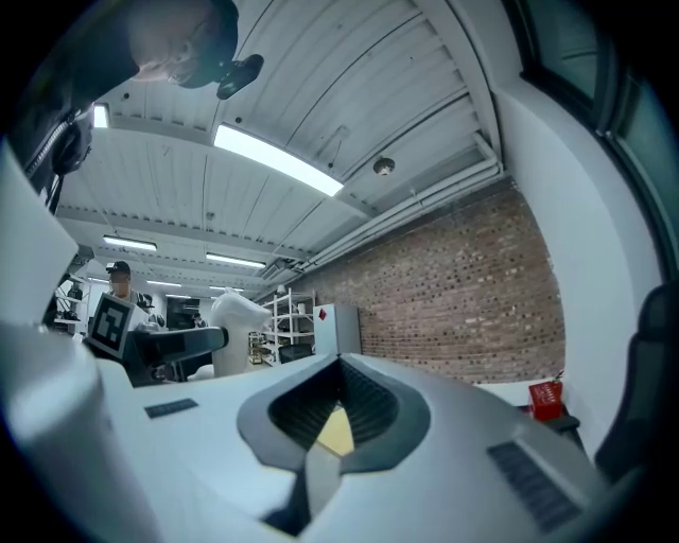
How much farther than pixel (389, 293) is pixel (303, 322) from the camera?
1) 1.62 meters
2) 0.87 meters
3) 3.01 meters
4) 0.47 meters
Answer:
1)
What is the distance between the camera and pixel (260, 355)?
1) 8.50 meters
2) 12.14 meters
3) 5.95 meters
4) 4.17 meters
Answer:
4)
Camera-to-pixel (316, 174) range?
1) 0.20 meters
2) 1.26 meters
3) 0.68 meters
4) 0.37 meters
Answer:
2)
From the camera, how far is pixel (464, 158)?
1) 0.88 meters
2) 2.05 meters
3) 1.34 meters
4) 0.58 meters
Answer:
3)
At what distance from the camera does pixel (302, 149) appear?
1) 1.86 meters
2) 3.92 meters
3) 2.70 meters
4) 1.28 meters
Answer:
4)
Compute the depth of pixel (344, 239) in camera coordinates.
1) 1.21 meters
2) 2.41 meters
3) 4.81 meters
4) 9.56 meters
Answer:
2)
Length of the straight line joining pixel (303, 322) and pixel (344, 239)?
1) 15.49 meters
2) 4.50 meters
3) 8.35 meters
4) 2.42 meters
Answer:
4)
